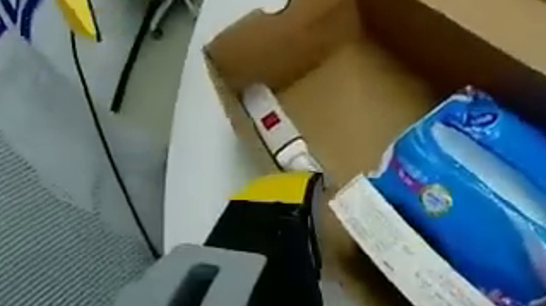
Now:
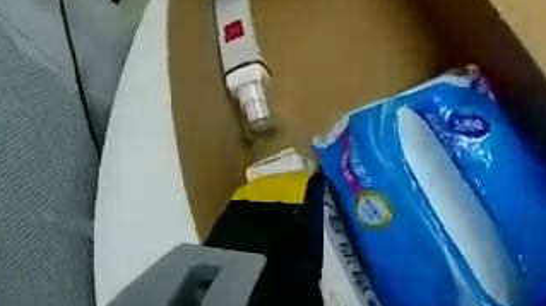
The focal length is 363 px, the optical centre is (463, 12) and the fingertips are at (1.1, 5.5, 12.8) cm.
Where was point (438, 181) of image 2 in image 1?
[476, 161]
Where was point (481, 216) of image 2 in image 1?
[517, 176]
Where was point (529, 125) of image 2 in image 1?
[525, 108]
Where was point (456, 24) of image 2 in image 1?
[449, 67]
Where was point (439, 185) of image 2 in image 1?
[478, 164]
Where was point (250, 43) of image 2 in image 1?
[288, 125]
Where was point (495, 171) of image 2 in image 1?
[513, 142]
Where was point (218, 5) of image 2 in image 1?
[248, 106]
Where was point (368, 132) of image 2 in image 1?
[413, 145]
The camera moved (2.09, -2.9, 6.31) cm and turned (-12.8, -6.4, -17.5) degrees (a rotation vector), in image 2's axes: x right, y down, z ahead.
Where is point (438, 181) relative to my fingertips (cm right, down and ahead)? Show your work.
In image 1: (476, 161)
Lens distortion: noticeable, but triangulation still works here
Corrected for the turn = (476, 161) rotated by (12.8, 6.4, 17.5) degrees = (483, 77)
Parallax in y = 77 - 181 = -104 px
Pixels from centre = 77 - 12 = 65 px
Depth = (focal length · move down - pixels from centre · move ahead) / parallax = (363 · (-2.9) - 65 · 6.31) / (-104) = (-1052.7 - 410.15) / (-104) = -1462.85 / (-104) = 14.1 cm
Right of the camera ≈ -1.1 cm
Down from the camera ≈ 7.2 cm
Offset = (right, down, depth) - fingertips = (-1.1, 7.2, 14.1) - (1.1, 5.5, 12.8) = (-2.2, 1.7, 1.3) cm
Would closing now pinch that exact spot? maybe
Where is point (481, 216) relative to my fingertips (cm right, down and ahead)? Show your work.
In image 1: (517, 176)
Lens distortion: noticeable, but triangulation still works here
Corrected for the turn = (517, 176) rotated by (12.8, 6.4, 17.5) degrees = (516, 102)
Parallax in y = 102 - 216 = -114 px
Pixels from centre = 102 - 12 = 90 px
Depth = (focal length · move down - pixels from centre · move ahead) / parallax = (363 · (-2.9) - 90 · 6.31) / (-114) = (-1052.7 - 567.9) / (-114) = -1620.6 / (-114) = 14.2 cm
Right of the camera ≈ 0.8 cm
Down from the camera ≈ 9.0 cm
Offset = (right, down, depth) - fingertips = (0.8, 9.0, 14.2) - (1.1, 5.5, 12.8) = (-0.3, 3.5, 1.4) cm
Would closing now pinch that exact spot? no
